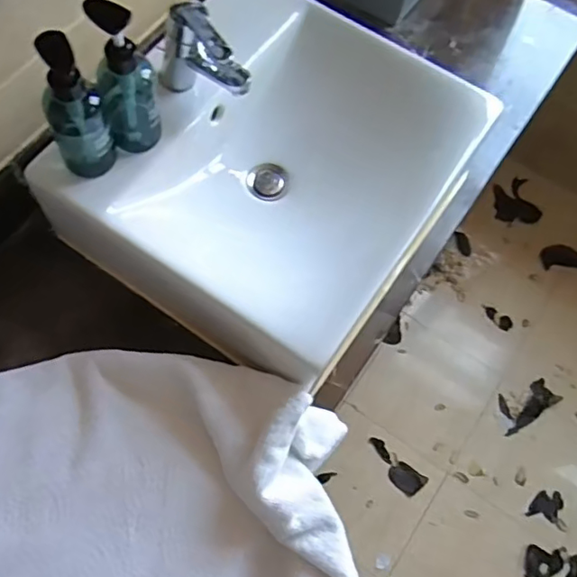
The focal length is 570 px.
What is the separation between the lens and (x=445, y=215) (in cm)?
88.7

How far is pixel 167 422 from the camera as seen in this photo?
677 millimetres

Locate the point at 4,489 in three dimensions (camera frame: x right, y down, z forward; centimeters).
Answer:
(-33.9, 23.9, 64.3)

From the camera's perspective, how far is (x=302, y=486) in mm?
638

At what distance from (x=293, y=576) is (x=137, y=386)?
0.291 metres

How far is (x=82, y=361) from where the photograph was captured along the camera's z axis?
0.711 meters

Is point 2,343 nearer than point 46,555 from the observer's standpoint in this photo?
No

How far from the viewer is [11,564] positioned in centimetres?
61.1

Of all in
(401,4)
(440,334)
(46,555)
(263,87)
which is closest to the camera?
(46,555)

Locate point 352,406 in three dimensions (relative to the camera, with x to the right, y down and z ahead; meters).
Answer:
(0.162, 0.304, 1.451)

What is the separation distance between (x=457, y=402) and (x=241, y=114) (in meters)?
0.974

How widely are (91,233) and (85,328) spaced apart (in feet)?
0.458

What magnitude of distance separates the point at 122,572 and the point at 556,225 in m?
1.583

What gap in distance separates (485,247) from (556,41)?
70.1 centimetres

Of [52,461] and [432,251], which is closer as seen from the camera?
[52,461]

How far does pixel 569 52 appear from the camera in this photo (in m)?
1.061

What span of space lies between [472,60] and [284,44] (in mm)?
392

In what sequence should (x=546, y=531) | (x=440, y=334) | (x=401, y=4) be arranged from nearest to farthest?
1. (x=401, y=4)
2. (x=546, y=531)
3. (x=440, y=334)

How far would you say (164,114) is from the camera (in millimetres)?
775

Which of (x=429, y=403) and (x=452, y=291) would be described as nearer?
(x=429, y=403)

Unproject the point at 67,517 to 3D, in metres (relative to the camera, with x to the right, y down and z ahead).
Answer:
(-0.261, 0.271, 0.640)

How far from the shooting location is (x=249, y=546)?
631 mm

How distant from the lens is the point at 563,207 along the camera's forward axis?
70.23 inches
